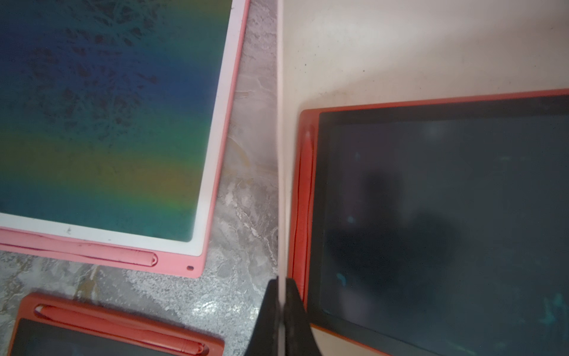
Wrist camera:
[request] In order to align with the stylus at [123, 252], should the arm translate left or right?
[reply] Left.
[request] if the hand moves 0.017 metres straight ahead, does it still fall short of the stylus at [123, 252]
Return a boolean.
[reply] True
